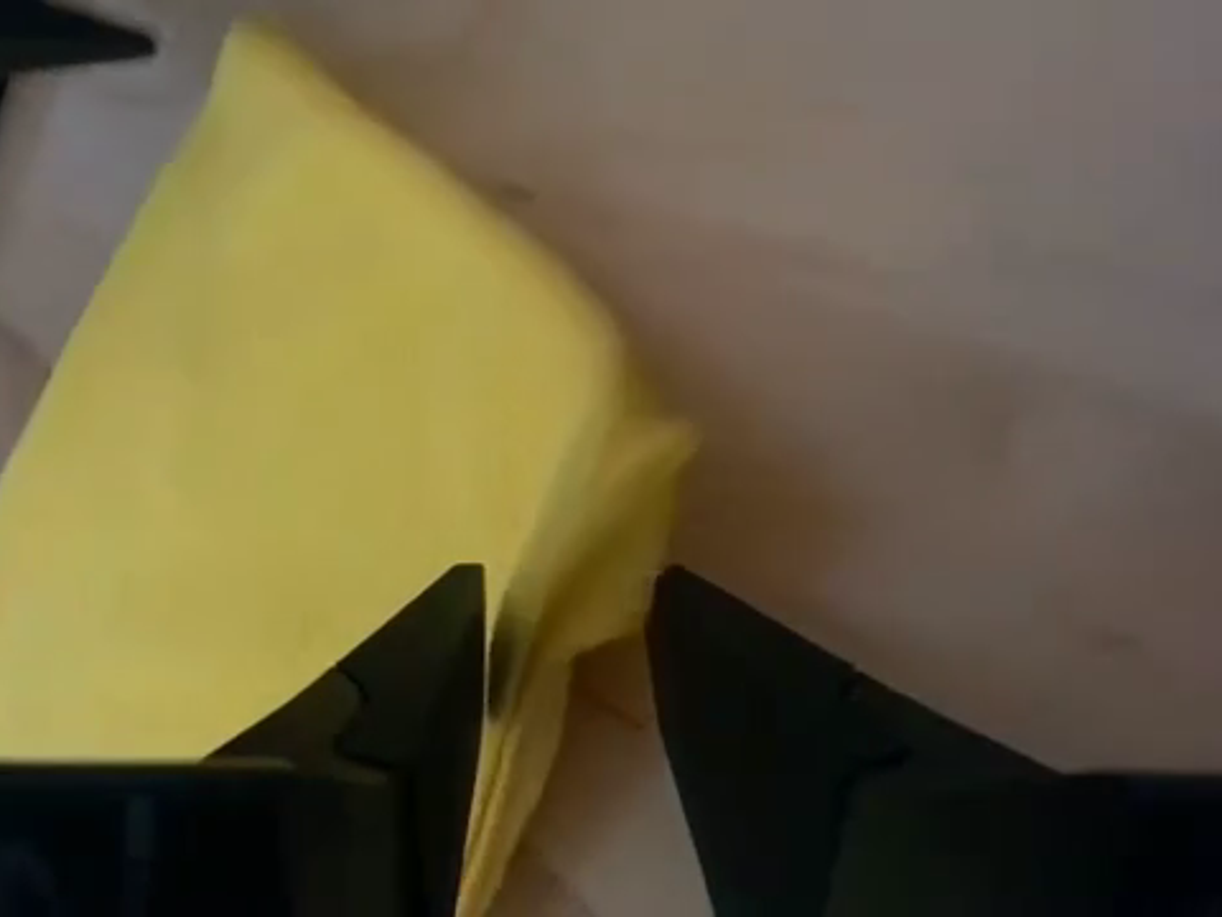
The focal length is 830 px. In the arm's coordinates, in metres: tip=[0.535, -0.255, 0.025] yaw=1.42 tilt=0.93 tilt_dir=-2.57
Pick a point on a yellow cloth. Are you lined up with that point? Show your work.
Yellow cloth: pixel (344, 416)
Going straight down, the gripper lands at: (629, 618)
Error right in the image ≈ -0.062 m
Error up in the image ≈ 0.045 m
Image right, in the arm's axes = (cos(yaw), sin(yaw)) = (cos(1.42), sin(1.42)) = (0.150, 0.989)
Image up, in the arm's axes = (-sin(yaw), cos(yaw)) = (-0.989, 0.150)
Move = error right · image right + error up · image up = -0.062 · (0.150, 0.989) + 0.045 · (-0.989, 0.150) = (-0.054, -0.055) m
Target = tip + move = (0.535, -0.255) + (-0.054, -0.055) = (0.481, -0.310) m
Length of the move = √((-0.054)² + (-0.055)²) = 0.077 m
Lined up (within 0.02 m)? 0.077 ≥ 0.02, so no
